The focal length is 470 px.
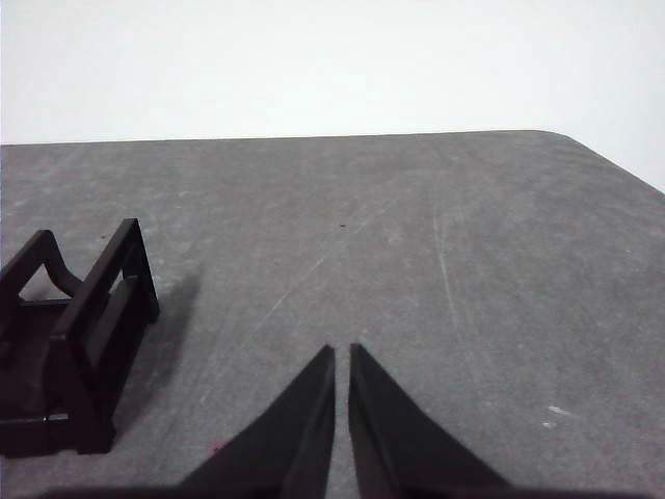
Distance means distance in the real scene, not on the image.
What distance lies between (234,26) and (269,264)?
0.387 m

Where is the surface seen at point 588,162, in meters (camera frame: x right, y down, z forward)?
(0.330, -0.114, 0.628)

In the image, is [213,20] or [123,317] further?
[213,20]

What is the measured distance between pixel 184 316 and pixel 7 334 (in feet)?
0.359

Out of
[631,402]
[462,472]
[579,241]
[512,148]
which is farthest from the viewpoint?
[512,148]

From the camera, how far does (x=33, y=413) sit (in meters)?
0.236

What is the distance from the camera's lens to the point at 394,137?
2.340 ft

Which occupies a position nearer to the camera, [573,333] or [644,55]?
[573,333]

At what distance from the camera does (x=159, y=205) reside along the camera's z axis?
502 millimetres

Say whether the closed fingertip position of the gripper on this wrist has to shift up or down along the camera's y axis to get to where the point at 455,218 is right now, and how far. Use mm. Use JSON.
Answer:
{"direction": "up", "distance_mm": 60}

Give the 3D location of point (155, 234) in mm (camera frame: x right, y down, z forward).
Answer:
(-176, -13, 447)

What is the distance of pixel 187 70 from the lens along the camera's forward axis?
645 millimetres

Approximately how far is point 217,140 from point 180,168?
11.6 centimetres

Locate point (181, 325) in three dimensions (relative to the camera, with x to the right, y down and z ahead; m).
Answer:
(-0.113, 0.055, 0.332)

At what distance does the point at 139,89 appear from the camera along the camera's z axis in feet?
2.143

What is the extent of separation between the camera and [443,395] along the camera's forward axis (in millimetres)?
279

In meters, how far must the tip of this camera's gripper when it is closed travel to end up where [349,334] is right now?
0.205

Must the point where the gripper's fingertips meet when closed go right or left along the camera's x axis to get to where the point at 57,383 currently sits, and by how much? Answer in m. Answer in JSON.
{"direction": "left", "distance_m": 0.134}

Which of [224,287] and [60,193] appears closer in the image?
[224,287]

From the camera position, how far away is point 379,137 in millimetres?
712

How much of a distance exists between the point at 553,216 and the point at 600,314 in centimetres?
16.2

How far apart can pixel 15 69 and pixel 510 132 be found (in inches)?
28.15

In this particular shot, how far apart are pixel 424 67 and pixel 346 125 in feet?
0.447

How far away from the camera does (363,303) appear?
35.6 centimetres

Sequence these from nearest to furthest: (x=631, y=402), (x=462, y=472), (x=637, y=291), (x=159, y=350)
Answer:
(x=462, y=472), (x=631, y=402), (x=159, y=350), (x=637, y=291)

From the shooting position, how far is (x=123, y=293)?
0.299 metres

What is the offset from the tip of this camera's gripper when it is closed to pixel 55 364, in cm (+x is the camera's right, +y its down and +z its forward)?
(-13.1, 2.3, 9.1)
